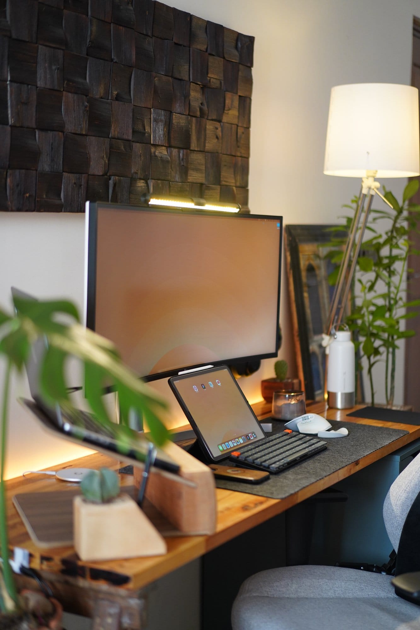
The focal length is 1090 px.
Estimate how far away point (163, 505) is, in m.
2.02
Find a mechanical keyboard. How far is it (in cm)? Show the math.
Pixel: (278, 451)
Edge pixels: (231, 460), (326, 442)
Size in pixels = √((326 − 231)² + (460 − 442)²) = 97 px
True size ≈ 21.0 cm
Depth = focal length × true size / size in pixels = 1090 × 21.0 / 97 = 236.0 cm
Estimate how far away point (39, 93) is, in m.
2.32
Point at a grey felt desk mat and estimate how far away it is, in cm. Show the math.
Pixel: (321, 460)
Edge pixels: (217, 486), (408, 431)
Size in pixels = √((408 − 217)² + (486 − 431)²) = 199 px
True size ≈ 43.2 cm
Depth = focal length × true size / size in pixels = 1090 × 43.2 / 199 = 236.6 cm
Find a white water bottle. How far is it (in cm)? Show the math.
Pixel: (340, 370)
Edge pixels: (340, 408), (341, 330)
Size in pixels = √((341 − 340)² + (408 − 330)²) = 78 px
True size ≈ 21.2 cm
Depth = focal length × true size / size in pixels = 1090 × 21.2 / 78 = 296.3 cm
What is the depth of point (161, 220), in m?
2.37
